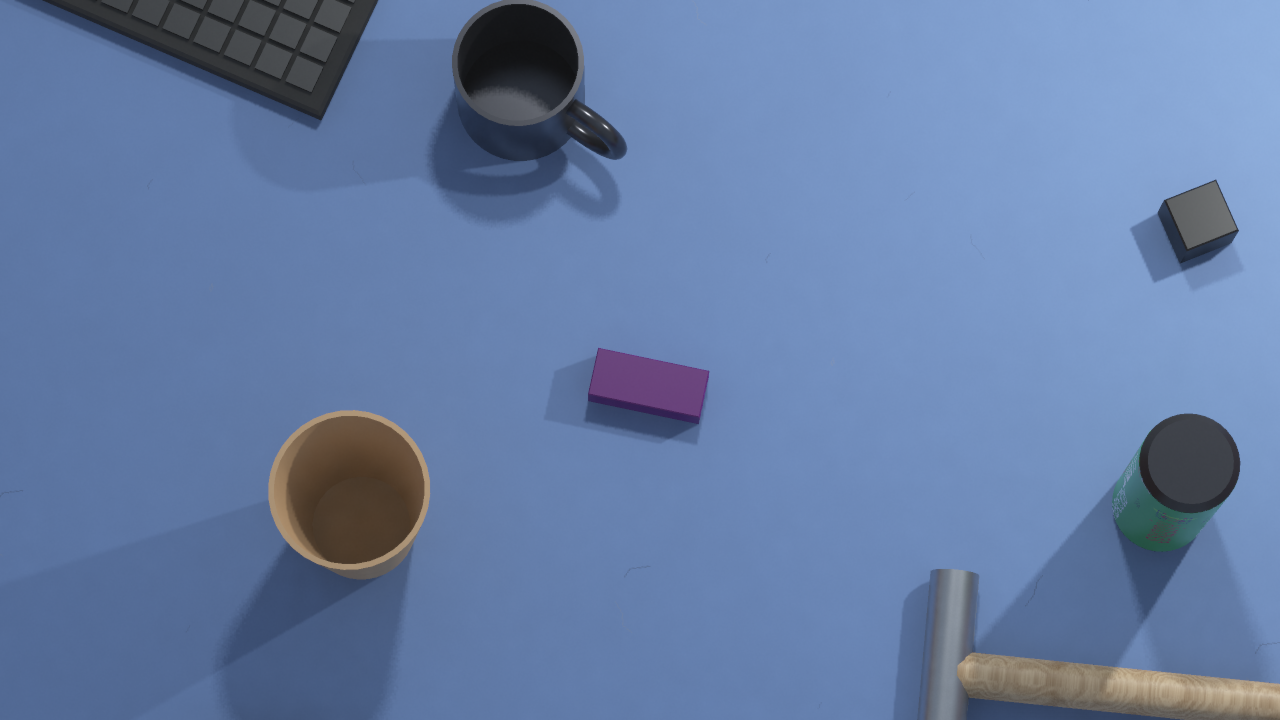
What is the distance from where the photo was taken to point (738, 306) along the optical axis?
7.859 feet

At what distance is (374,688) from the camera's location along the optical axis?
7.711 ft

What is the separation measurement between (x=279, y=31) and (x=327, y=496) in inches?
10.43

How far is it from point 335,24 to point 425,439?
240mm

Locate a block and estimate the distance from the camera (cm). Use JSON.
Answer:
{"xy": [1197, 221], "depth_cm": 237.4}

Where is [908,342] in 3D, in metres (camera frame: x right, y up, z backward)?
(0.150, 0.010, -2.392)

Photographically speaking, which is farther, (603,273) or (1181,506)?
(603,273)

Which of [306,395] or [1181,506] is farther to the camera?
[306,395]

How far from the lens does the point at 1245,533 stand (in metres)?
2.371

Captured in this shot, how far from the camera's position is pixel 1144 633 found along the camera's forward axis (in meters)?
2.359

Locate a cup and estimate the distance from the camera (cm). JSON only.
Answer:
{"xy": [350, 493], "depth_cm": 236.8}

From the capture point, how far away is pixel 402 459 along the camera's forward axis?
230.1 centimetres

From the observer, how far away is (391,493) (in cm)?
236.8

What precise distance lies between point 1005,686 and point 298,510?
395 mm

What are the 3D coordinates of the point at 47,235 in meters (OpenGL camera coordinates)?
(-0.332, 0.070, -2.401)

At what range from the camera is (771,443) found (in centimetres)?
238.0

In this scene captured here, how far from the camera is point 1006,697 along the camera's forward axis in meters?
2.332

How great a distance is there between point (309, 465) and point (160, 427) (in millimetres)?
112

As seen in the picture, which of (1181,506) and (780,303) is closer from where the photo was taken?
(1181,506)
